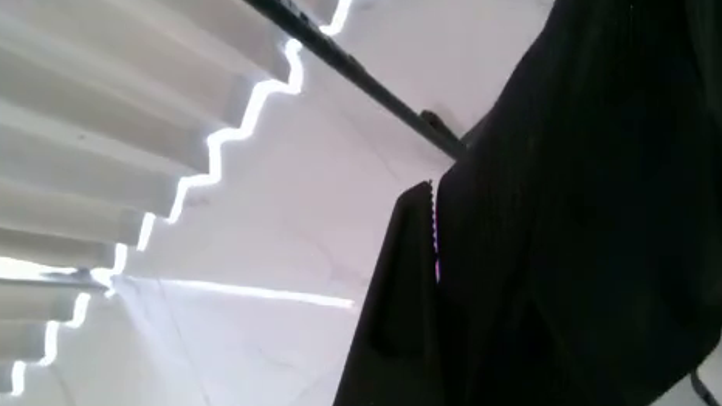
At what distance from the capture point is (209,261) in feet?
4.81

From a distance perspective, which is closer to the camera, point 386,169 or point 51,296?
point 386,169

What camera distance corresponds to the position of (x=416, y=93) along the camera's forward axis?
1248 millimetres

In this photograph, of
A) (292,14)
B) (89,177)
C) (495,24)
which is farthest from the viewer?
(89,177)

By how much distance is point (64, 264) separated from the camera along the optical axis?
1.56 metres

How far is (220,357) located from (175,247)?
381mm

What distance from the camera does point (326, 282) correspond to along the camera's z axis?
1.25m

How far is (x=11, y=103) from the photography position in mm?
1170

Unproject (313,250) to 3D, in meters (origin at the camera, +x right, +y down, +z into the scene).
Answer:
(-0.118, 0.122, 1.294)

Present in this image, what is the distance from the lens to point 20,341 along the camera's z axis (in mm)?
1685

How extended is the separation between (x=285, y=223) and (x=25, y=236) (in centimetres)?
71.0

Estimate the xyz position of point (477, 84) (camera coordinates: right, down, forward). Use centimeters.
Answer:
(27.3, -27.5, 116.7)

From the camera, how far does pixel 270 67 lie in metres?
1.47

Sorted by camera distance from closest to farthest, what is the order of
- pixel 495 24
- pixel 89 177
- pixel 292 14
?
pixel 292 14 → pixel 495 24 → pixel 89 177

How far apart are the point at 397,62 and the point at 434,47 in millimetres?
105

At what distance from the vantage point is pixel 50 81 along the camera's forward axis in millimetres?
1187

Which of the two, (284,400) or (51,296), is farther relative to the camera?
(51,296)

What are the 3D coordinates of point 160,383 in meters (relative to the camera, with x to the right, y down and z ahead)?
(-0.567, 0.514, 1.453)

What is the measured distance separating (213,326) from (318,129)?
61.1cm

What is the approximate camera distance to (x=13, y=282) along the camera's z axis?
1488 mm

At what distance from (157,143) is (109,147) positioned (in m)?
0.12

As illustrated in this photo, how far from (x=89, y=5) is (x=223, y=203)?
59.5 centimetres
